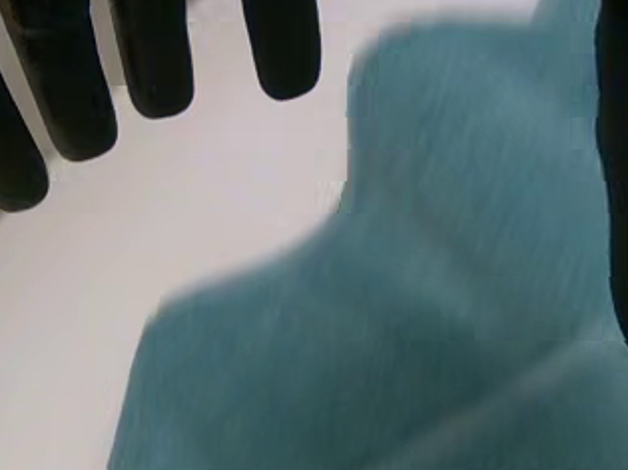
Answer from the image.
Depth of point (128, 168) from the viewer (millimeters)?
Approx. 535 mm.
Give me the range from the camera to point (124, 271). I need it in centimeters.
Approx. 45.3 cm.
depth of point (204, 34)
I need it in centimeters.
Approx. 60.6 cm.
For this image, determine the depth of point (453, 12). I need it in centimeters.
Approx. 44.8 cm.
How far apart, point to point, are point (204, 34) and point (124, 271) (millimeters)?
Approx. 232 mm.
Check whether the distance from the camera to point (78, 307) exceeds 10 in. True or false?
True.
